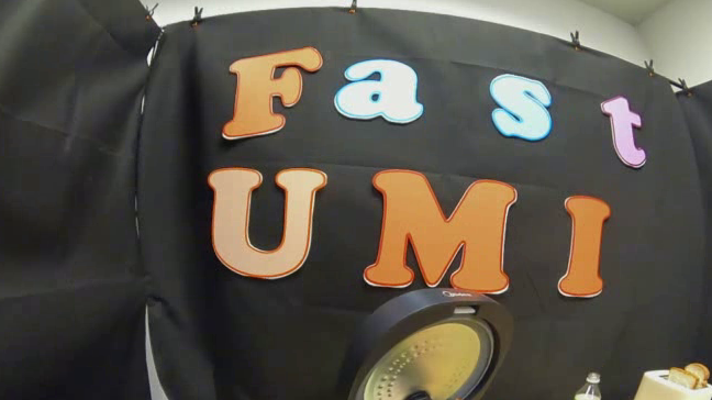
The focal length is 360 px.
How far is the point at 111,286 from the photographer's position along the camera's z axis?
0.702 m

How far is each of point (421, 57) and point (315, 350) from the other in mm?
955

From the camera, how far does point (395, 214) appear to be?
0.832 metres

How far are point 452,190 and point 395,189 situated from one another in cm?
14.1

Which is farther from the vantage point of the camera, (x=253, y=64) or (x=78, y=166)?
(x=253, y=64)

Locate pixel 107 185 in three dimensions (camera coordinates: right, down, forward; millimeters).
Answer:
(-637, -74, 745)

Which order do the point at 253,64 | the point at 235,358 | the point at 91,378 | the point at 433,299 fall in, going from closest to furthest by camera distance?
the point at 433,299, the point at 91,378, the point at 235,358, the point at 253,64

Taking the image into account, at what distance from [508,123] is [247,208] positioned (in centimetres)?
73.6

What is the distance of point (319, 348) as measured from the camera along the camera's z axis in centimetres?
80.4

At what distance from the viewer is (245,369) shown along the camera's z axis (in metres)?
0.835

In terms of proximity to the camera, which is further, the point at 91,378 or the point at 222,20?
the point at 222,20

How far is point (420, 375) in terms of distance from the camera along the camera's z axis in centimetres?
35.9

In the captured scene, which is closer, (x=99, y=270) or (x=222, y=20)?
(x=99, y=270)

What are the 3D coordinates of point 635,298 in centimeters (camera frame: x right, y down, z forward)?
(83.8, 28.4, 76.3)

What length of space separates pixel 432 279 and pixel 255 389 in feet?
1.993

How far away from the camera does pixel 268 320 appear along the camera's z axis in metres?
0.835

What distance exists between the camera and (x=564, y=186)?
32.98 inches

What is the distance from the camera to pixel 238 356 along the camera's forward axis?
84.2 centimetres

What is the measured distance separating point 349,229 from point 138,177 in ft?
2.081

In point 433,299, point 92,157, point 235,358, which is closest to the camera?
point 433,299

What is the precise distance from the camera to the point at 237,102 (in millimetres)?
922

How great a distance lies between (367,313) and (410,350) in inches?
18.97

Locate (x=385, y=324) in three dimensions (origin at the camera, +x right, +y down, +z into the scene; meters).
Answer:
(0.028, 0.132, 0.308)
